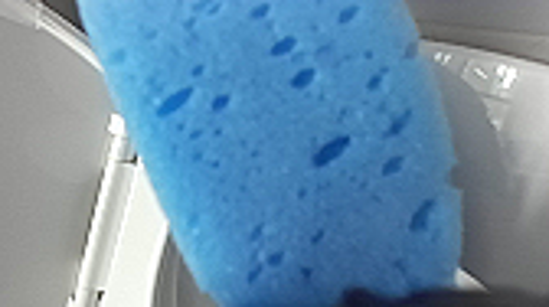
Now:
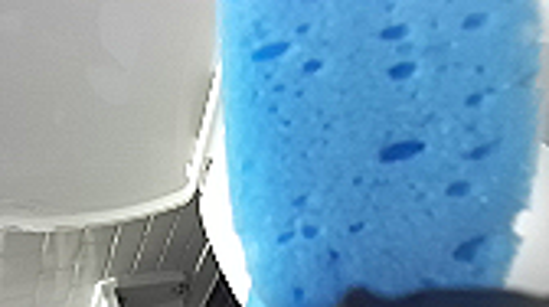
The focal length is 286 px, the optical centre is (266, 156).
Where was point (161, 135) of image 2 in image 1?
[17, 265]
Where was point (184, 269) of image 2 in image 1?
out of view
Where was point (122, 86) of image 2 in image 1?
out of view
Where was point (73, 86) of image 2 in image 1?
out of view
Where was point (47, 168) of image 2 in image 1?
out of view
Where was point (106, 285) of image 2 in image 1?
out of view
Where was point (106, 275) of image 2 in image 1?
out of view
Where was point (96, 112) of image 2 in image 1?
out of view
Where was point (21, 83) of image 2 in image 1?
out of view
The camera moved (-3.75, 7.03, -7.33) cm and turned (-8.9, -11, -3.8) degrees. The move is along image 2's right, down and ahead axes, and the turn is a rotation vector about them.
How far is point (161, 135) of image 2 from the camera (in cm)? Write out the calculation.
Same point in image 1: (17, 265)
Lens distortion: small
Corrected for the turn = (17, 265) rotated by (8.9, 11, 3.8) degrees = (103, 194)
Parallax in y = 194 - 135 = 59 px
Pixels from centre = 194 - 156 = 38 px
Depth = (focal length * move down - pixels from centre * move ahead) / parallax = (286 * 7.03 - 38 * (-7.33)) / 59 = (2010.58 - (-278.54)) / 59 = 2289.12 / 59 = 38.8 cm
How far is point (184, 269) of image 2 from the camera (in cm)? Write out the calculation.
Same point in image 1: out of view, so can't triangulate
Estimated depth: about 103.8 cm
